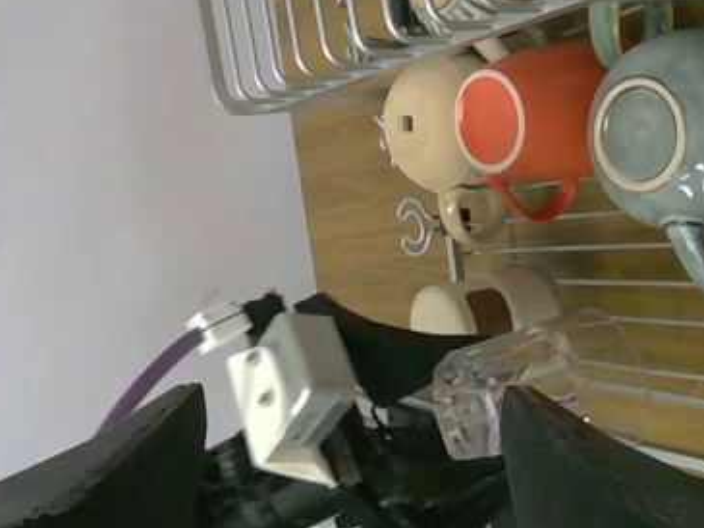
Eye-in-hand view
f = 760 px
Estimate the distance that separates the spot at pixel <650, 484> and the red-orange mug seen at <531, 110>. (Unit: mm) Estimated: 319 mm.
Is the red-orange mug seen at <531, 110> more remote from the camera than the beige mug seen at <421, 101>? Nope
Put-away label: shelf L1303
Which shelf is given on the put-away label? Shelf L1303
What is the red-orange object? A mug
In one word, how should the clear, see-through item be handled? Gently
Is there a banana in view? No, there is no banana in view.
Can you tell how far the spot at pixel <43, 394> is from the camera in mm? The depth is 850 mm.
